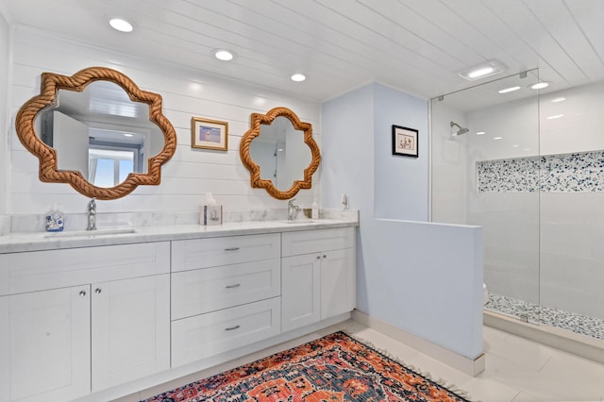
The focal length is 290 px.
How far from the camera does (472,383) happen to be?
1.83 m

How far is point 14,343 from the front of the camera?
1.38 m

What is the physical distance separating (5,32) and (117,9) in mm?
720

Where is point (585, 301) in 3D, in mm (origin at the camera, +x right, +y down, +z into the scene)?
(2678, 949, 2693)

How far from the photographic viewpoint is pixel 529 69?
2396mm

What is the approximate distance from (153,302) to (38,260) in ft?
1.96

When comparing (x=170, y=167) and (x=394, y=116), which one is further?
(x=394, y=116)

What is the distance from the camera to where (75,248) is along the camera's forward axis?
1502 mm

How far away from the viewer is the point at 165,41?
1.97 metres

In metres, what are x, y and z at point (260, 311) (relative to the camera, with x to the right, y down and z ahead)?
(-0.31, 0.82, 2.12)

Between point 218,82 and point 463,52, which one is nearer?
point 463,52

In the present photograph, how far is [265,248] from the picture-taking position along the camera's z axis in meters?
2.16

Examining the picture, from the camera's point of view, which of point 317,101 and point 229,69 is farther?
point 317,101

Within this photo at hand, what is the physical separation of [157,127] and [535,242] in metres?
3.43

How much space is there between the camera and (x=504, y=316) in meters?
2.57

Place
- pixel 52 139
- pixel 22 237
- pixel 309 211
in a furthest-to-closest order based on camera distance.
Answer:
pixel 309 211 > pixel 52 139 > pixel 22 237

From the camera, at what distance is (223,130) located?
8.27 feet

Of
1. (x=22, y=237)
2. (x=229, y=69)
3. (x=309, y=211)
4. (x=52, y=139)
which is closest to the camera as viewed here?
(x=22, y=237)

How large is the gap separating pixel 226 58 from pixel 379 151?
152 cm

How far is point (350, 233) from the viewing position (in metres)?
2.72

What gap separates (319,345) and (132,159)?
205cm

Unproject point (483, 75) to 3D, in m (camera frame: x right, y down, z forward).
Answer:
(1.61, -1.11, 2.53)

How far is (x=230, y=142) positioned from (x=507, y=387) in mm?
2682
